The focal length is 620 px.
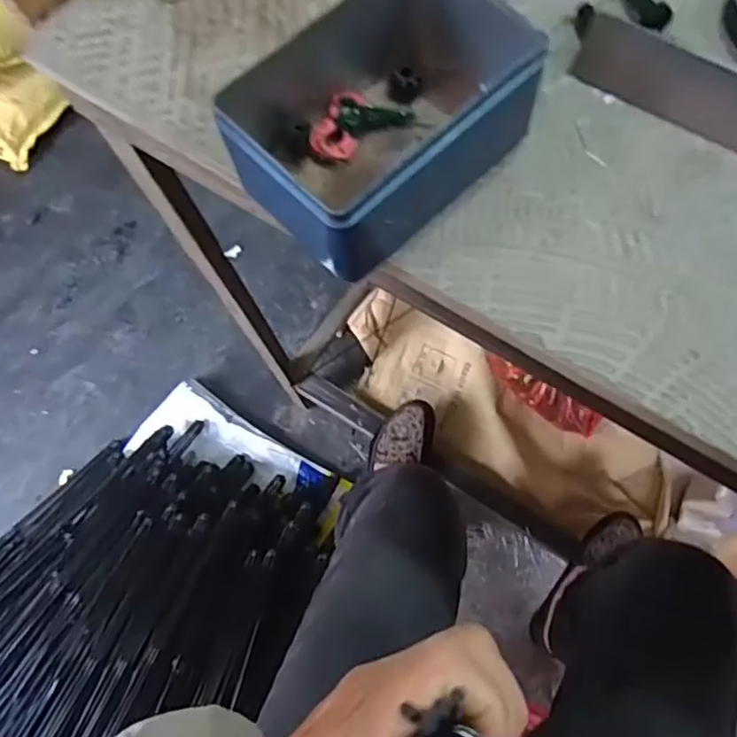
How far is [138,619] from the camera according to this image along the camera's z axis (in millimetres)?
886

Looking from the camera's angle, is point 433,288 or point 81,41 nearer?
point 433,288

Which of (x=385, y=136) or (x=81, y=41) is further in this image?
(x=81, y=41)

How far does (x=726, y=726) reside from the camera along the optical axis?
0.43 meters

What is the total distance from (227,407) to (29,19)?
31.57 inches

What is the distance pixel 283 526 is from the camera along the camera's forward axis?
947 millimetres

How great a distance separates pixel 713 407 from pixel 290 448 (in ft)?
2.92

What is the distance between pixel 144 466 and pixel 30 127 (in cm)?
81.2

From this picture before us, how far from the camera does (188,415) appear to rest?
115.2 cm

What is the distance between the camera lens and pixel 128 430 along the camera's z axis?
120.1 cm

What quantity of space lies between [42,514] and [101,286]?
0.46m

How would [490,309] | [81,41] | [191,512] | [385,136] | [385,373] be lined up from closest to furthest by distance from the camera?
[490,309] < [385,136] < [81,41] < [191,512] < [385,373]

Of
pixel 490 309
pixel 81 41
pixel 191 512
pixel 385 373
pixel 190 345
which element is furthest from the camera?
pixel 190 345

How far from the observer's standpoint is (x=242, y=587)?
91.0cm

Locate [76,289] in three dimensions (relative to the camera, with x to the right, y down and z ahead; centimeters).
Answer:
(-58.9, -15.8, 131.7)

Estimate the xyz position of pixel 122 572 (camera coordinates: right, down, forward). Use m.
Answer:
(-0.361, 0.303, 0.931)

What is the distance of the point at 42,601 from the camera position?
991 millimetres

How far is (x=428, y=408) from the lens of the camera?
0.93 m

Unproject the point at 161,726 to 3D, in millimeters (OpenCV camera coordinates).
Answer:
(-87, 152, 263)

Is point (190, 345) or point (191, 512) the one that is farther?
point (190, 345)

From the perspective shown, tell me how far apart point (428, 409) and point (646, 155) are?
24.24 inches

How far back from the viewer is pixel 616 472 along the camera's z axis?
3.349ft

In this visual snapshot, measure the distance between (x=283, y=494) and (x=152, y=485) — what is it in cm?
21.0
